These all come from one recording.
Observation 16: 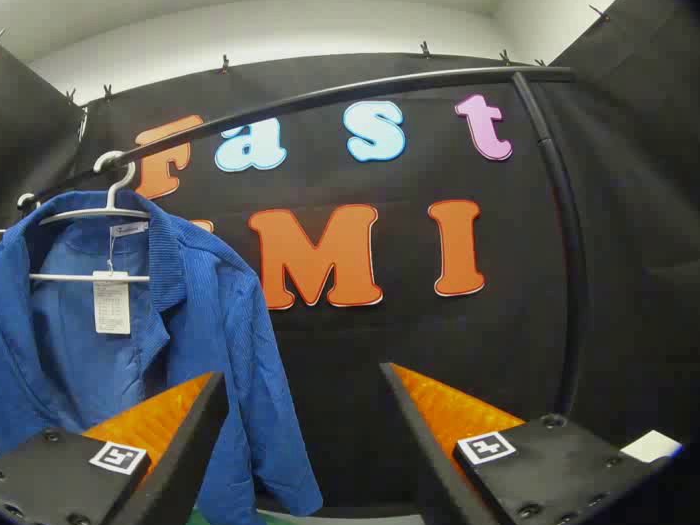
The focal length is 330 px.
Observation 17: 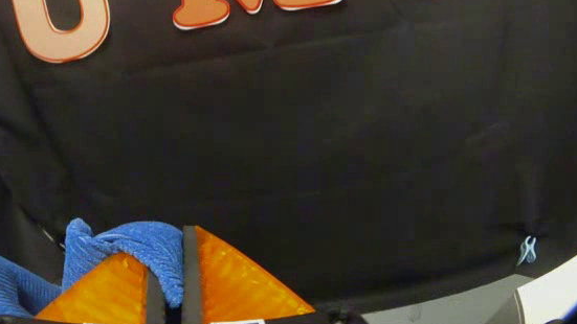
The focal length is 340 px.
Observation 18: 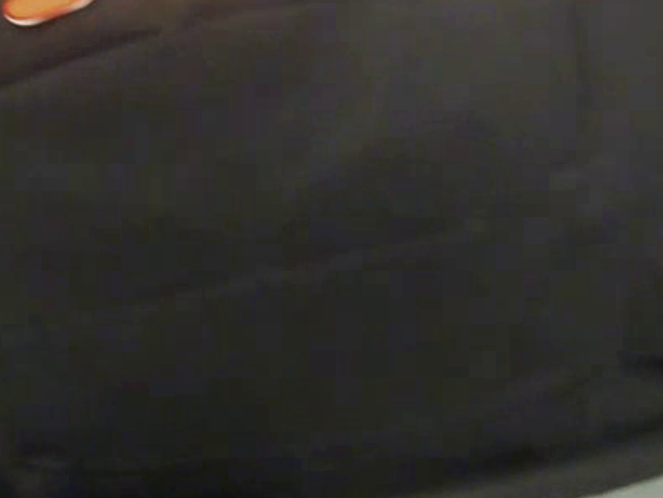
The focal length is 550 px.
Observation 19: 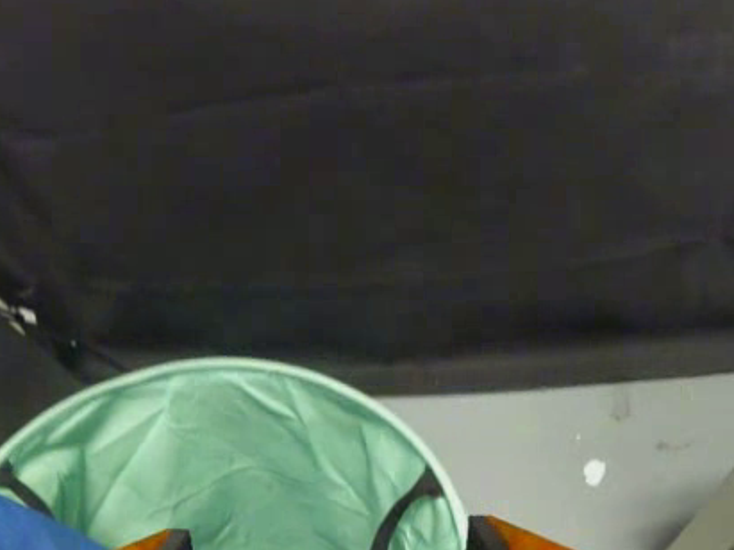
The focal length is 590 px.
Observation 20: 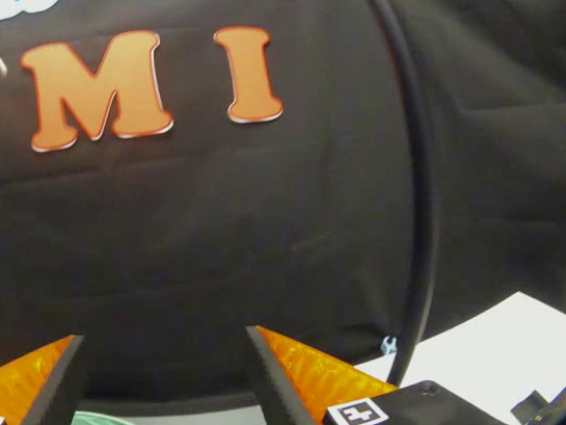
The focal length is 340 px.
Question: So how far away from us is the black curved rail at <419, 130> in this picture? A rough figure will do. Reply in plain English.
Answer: That's 102 centimeters.

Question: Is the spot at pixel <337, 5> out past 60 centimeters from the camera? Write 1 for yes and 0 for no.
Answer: 1

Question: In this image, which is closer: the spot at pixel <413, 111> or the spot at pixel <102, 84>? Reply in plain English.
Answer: The spot at pixel <102, 84> is closer to the camera.

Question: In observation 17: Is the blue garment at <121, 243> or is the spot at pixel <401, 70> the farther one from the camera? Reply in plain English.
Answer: The spot at pixel <401, 70> is further away.

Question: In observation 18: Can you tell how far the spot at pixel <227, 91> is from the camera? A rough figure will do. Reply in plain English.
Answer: The depth is 63 centimeters.

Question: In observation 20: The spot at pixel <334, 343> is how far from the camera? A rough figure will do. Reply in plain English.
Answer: 119 centimeters from the camera.

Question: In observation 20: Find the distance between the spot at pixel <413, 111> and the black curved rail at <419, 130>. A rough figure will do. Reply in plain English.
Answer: Just about 7 centimeters.

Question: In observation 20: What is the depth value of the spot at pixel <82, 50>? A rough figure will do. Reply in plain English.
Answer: Somewhere near 64 centimeters.

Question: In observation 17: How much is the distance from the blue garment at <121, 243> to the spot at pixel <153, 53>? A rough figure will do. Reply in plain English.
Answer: 61 centimeters

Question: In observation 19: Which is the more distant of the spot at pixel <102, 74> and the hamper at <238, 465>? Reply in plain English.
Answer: The more distant is the spot at pixel <102, 74>.

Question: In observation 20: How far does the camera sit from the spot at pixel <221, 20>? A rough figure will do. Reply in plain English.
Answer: Maybe 80 centimeters.

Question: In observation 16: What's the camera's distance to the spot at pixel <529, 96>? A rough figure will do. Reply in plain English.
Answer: Approximately 21 centimeters.

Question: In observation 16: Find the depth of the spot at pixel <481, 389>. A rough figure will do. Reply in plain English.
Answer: It's 92 centimeters away.

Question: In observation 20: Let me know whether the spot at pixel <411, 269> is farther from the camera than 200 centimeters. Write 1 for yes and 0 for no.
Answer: 0

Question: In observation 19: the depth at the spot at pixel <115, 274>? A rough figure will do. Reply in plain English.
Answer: That's 91 centimeters.

